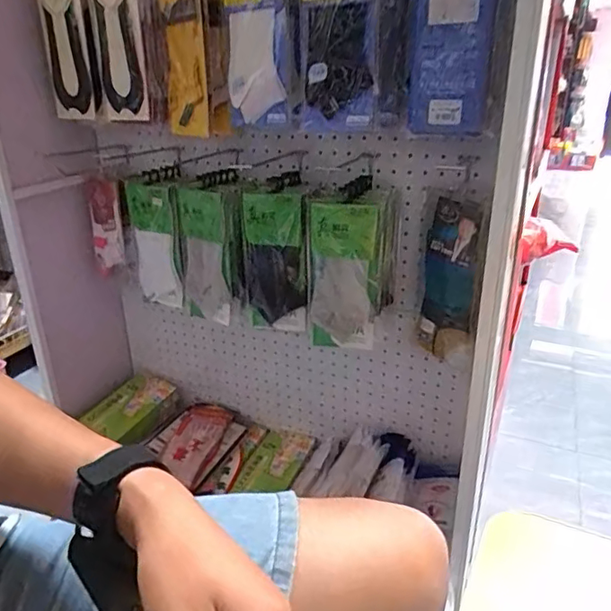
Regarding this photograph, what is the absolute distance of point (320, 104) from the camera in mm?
719

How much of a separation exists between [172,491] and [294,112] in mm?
589

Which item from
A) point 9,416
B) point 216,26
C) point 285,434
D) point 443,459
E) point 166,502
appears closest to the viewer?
point 166,502

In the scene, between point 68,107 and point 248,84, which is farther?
point 68,107

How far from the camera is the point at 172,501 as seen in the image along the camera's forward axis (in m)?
0.312

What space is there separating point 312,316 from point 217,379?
416mm

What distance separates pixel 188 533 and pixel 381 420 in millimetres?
798

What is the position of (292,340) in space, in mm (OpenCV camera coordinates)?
(-27, 72, 1074)

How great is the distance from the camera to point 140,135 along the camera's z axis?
3.405 ft

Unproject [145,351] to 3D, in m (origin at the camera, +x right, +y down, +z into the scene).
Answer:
(-0.384, 0.111, 1.256)

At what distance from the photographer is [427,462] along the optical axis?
1051 mm

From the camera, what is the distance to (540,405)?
1.697m

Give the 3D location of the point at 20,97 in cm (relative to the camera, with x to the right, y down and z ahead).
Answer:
(-49.7, -36.3, 90.3)

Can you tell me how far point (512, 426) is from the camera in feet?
5.363

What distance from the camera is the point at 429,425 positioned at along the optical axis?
1018mm

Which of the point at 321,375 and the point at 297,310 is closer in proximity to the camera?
the point at 297,310

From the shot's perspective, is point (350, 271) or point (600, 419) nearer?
point (350, 271)

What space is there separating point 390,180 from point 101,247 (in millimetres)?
591

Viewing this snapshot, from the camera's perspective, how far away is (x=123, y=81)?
875mm

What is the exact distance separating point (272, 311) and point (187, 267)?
7.55 inches

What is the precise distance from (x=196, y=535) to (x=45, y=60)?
953mm

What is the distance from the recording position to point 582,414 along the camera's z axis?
64.58 inches

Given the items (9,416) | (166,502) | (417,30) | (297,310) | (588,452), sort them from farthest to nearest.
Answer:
1. (588,452)
2. (297,310)
3. (417,30)
4. (9,416)
5. (166,502)
